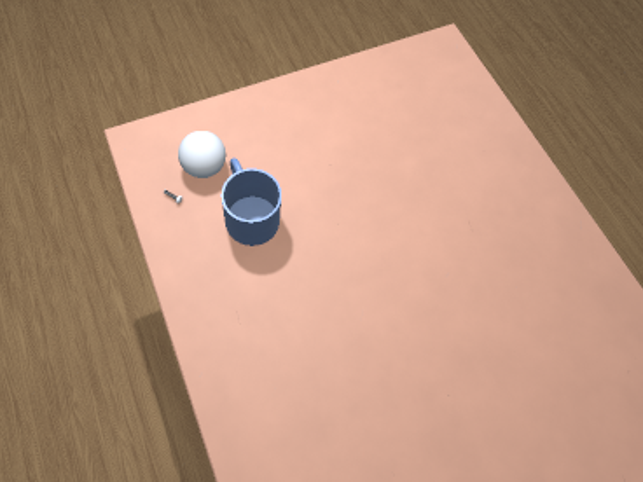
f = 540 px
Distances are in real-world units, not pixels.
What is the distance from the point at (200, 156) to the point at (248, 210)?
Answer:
approx. 10.2 centimetres
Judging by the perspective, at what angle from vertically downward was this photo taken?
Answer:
approx. 23 degrees
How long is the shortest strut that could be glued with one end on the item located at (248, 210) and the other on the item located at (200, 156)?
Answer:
approx. 1.2 centimetres
